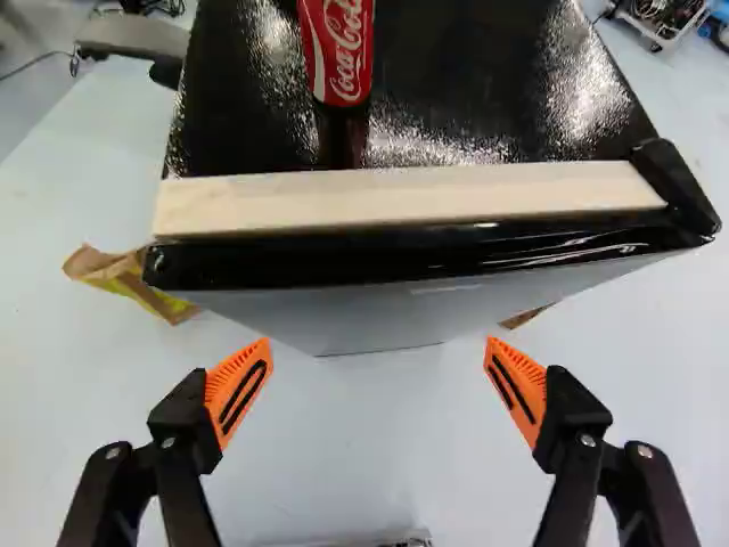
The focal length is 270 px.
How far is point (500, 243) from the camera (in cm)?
23.5
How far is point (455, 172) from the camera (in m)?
0.236
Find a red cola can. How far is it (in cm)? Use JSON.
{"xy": [338, 51], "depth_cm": 21.7}
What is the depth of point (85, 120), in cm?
119.8
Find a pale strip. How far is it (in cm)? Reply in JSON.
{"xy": [410, 197], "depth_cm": 22.6}
